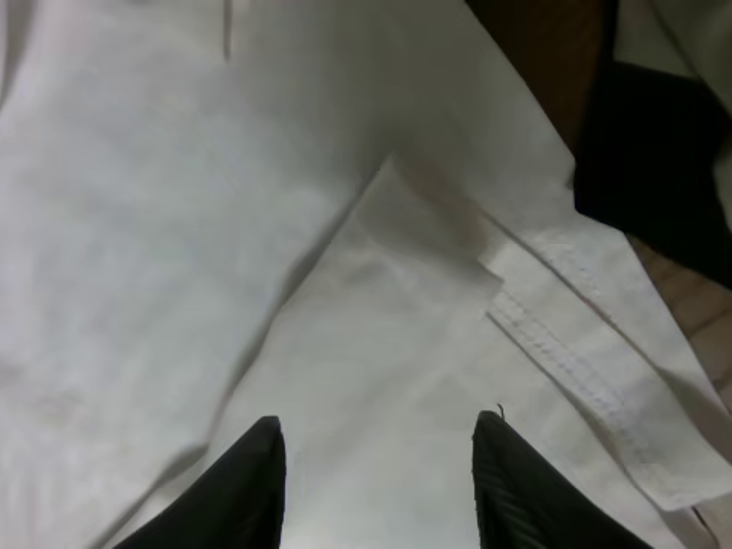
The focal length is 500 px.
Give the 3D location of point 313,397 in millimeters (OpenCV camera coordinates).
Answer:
(-17, 40, 164)

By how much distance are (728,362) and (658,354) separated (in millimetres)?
18

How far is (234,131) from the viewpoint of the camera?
0.152m

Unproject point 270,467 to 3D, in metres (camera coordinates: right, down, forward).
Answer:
(-0.016, 0.032, 0.082)

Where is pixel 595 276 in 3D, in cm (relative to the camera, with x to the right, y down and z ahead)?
(6.3, 0.1, 13.5)

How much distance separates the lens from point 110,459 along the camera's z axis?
20.9 centimetres

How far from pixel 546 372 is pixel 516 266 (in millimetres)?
34

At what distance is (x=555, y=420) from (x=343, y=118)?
0.361 ft

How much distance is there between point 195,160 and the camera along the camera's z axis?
6.24 inches

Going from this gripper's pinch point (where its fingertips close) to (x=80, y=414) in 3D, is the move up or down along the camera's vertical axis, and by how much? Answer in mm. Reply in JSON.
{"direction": "down", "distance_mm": 23}

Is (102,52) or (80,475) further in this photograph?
(80,475)

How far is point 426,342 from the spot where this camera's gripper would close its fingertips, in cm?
5.8

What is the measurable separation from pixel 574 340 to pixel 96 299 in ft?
0.548

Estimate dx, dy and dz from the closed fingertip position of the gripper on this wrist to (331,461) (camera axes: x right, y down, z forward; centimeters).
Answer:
(-1.4, 3.2, 8.2)

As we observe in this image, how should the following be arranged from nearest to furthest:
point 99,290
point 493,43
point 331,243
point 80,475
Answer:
point 493,43
point 331,243
point 99,290
point 80,475

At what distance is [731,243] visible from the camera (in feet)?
0.397

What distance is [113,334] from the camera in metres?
0.189

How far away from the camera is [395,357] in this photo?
15.3 cm

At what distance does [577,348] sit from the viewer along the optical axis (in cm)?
14.1

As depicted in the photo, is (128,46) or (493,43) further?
(128,46)

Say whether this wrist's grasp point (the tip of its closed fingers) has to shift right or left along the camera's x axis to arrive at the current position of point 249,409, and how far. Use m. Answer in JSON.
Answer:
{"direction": "left", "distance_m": 0.042}

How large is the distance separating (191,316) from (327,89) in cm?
9.2

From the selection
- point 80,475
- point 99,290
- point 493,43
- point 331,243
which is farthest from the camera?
point 80,475

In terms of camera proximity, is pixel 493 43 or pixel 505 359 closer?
pixel 493 43

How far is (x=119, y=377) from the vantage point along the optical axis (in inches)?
7.65

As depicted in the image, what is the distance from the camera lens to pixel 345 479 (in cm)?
17.8
